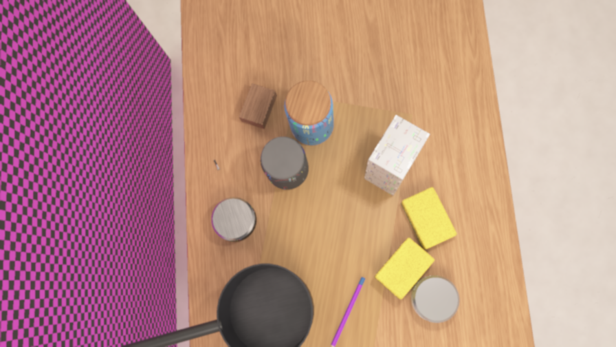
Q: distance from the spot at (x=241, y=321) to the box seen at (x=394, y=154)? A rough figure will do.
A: Approximately 433 mm
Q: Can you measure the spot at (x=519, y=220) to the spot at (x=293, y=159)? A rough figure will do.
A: Approximately 955 mm
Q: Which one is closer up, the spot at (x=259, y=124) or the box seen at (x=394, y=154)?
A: The box seen at (x=394, y=154)
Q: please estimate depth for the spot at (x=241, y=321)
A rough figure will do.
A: Approximately 1049 mm
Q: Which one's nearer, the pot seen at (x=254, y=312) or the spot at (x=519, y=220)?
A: The pot seen at (x=254, y=312)
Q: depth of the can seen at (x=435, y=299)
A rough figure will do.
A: Approximately 1008 mm
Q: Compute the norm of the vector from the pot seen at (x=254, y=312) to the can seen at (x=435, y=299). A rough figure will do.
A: Approximately 341 mm
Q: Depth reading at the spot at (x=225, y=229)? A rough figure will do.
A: Approximately 1057 mm
